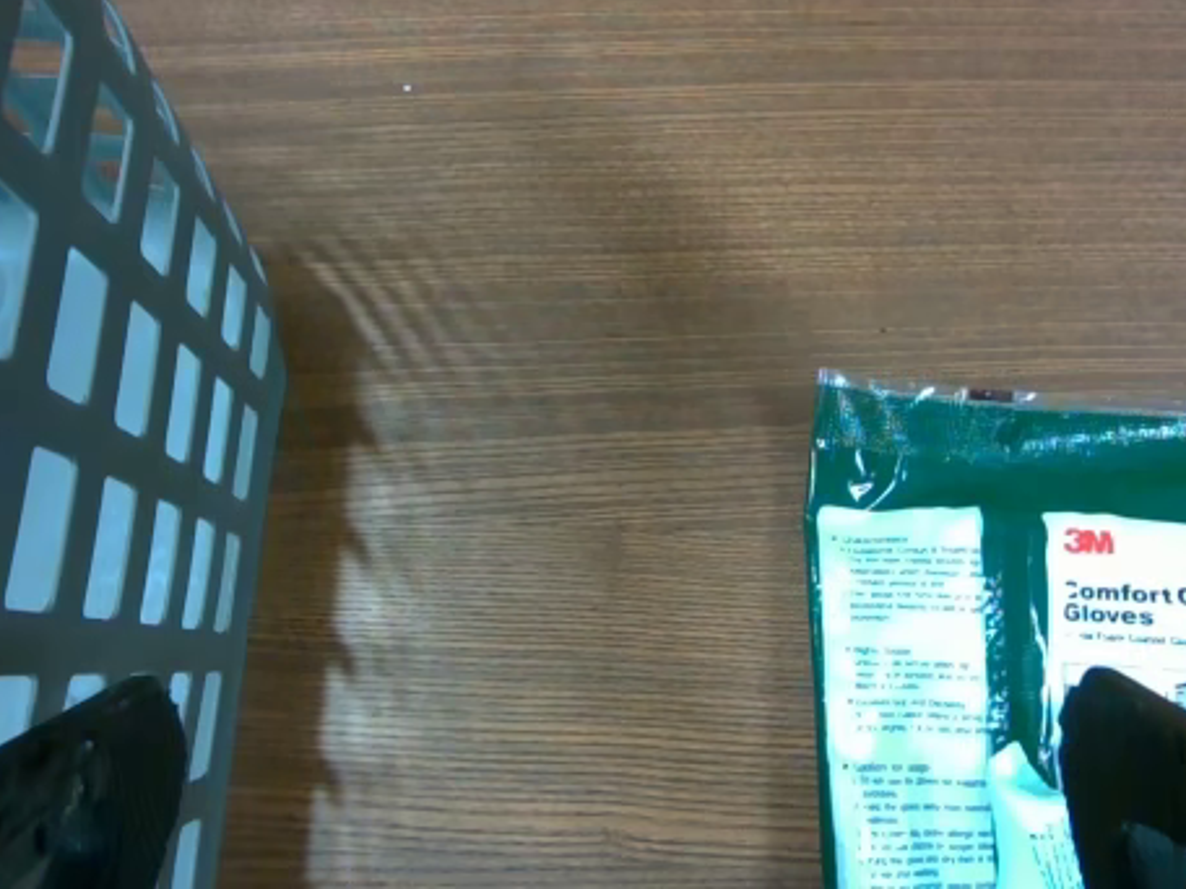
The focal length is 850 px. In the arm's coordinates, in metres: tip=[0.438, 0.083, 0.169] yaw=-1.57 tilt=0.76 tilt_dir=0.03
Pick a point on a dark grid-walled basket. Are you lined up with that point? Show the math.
Dark grid-walled basket: pixel (40, 367)
Spot straight below the gripper: (631, 701)
Gap right in the picture ≈ -0.099 m
Gap up in the picture ≈ 0.054 m
Picture right, in the arm's axes = (cos(yaw), sin(yaw)) = (cos(-1.57), sin(-1.57)) = (0.001, -1.000)
Picture up, in the arm's axes = (-sin(yaw), cos(yaw)) = (1.000, 0.001)
Move = gap right × picture right + gap up × picture up = -0.099 × (0.001, -1.000) + 0.054 × (1.000, 0.001) = (0.054, 0.099) m
New position = tip + move = (0.438, 0.083) + (0.054, 0.099) = (0.492, 0.182) m
Length of the move = √(0.054² + 0.099²) = 0.113 m
Lined up (within 0.02 m)? 0.113 ≥ 0.02, so no
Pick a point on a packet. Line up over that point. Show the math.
Packet: pixel (1018, 547)
Spot straight below the gripper: (631, 701)
Gap right in the picture ≈ 0.123 m
Gap up in the picture ≈ 0.048 m
Picture right, in the arm's axes = (cos(yaw), sin(yaw)) = (cos(-1.57), sin(-1.57)) = (0.001, -1.000)
Picture up, in the arm's axes = (-sin(yaw), cos(yaw)) = (1.000, 0.001)
Move = gap right × picture right + gap up × picture up = 0.123 × (0.001, -1.000) + 0.048 × (1.000, 0.001) = (0.048, -0.123) m
New position = tip + move = (0.438, 0.083) + (0.048, -0.123) = (0.486, -0.040) m
Length of the move = √(0.048² + (-0.123)²) = 0.132 m
Lined up already (within 0.02 m)? 0.132 ≥ 0.02, so no
